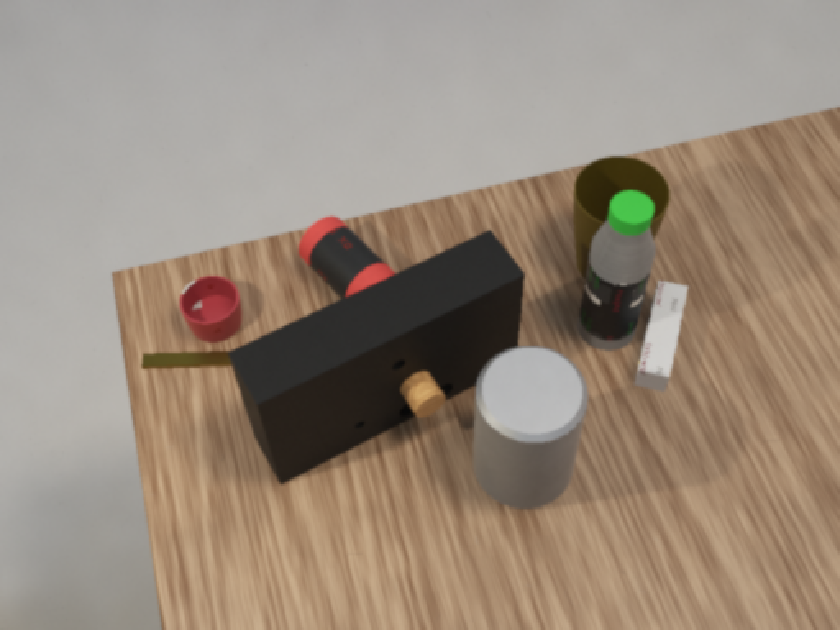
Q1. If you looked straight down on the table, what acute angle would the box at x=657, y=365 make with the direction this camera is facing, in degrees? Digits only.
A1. 19

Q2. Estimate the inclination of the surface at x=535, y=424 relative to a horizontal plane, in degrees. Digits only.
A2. 0

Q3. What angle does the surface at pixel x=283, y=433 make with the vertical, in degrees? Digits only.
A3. 0

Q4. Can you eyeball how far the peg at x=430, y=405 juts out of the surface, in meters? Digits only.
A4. 0.022

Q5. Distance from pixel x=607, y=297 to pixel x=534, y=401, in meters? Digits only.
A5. 0.133

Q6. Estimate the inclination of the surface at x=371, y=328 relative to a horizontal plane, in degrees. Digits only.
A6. 0

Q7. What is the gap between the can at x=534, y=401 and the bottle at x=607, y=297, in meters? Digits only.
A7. 0.083

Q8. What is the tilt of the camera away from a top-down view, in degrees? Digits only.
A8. 35

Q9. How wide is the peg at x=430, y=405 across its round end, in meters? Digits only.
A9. 0.025

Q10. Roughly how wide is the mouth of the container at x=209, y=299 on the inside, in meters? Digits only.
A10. 0.043

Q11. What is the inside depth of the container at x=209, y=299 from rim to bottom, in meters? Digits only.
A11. 0.023

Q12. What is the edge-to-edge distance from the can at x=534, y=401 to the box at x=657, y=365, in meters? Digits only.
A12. 0.075

